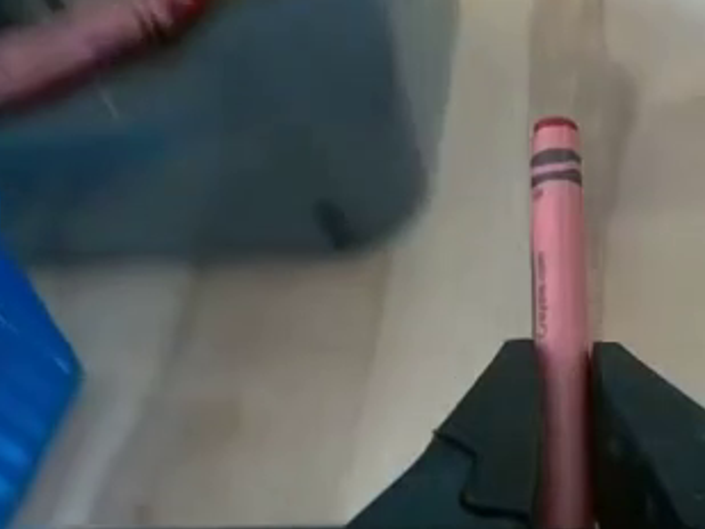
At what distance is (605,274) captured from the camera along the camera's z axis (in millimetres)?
170

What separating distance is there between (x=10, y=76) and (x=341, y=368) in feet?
0.556

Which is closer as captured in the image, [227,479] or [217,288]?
[227,479]

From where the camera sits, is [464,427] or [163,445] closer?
[464,427]

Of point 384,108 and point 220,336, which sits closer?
point 384,108

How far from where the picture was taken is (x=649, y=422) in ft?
0.244

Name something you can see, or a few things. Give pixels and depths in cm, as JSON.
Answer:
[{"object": "red crayon", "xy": [557, 277], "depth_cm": 10.2}, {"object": "grey bin", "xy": [256, 140], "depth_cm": 16.3}]

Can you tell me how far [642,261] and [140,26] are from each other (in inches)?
7.51

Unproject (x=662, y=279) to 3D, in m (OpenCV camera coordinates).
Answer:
(0.073, 0.004, 0.165)

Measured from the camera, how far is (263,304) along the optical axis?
0.197m

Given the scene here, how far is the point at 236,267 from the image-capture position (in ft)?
0.681

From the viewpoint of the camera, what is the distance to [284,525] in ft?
0.532

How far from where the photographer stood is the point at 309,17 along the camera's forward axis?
0.453ft

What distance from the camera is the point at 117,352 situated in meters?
0.204

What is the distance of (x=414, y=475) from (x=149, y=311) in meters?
0.153

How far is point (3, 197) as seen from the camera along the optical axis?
0.195 meters

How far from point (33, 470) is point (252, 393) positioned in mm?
52

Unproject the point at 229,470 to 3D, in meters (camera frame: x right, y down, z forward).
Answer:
(-0.026, 0.046, 0.174)
